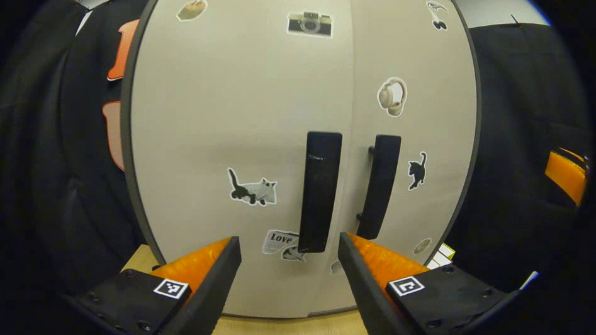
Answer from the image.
farther from lens, the surface at column 163, row 217 or the surface at column 153, row 71: The surface at column 163, row 217
camera proximity the surface at column 238, row 165 vs the surface at column 134, row 242: The surface at column 238, row 165
the beige shoe cabinet at pixel column 236, row 106 z-depth: 19.6 centimeters
the surface at column 262, row 64 distance to camera: 18.5 centimeters
